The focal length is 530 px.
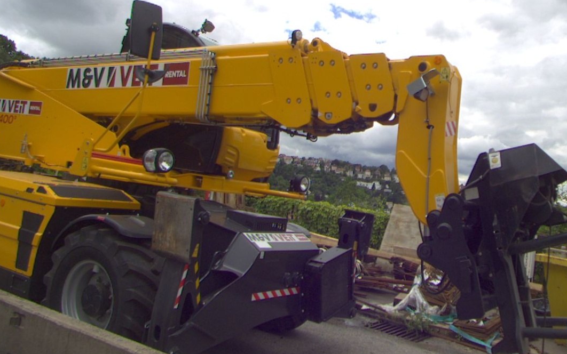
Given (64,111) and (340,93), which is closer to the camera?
(340,93)

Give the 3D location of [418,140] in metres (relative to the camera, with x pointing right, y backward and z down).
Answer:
(0.96, -3.65, -0.25)

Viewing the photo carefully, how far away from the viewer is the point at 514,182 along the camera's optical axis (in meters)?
3.07

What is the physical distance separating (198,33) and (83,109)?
141cm

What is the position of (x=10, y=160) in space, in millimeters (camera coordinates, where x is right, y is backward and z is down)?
(-2917, -6277, -169)

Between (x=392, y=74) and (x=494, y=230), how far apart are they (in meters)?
1.33

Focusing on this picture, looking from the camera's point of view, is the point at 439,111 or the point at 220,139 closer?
the point at 439,111

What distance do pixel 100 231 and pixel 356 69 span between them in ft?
7.11

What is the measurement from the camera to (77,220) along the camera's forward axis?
430cm

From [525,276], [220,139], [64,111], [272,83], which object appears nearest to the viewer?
[525,276]

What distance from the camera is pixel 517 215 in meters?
3.08

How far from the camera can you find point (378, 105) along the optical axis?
12.6 feet

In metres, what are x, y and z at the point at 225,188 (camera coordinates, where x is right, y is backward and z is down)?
(-0.57, -5.45, 0.12)

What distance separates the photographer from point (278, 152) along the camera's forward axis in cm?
597

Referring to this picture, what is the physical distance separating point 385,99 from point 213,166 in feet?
7.16

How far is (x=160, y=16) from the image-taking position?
13.5 feet

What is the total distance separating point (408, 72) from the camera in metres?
3.75

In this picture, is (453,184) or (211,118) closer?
(453,184)

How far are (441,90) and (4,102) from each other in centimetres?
509

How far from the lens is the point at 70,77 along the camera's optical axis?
19.7ft

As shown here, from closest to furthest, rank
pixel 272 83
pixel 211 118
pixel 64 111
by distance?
1. pixel 272 83
2. pixel 211 118
3. pixel 64 111

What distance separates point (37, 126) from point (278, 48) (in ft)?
9.92

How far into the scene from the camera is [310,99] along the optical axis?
13.6 feet
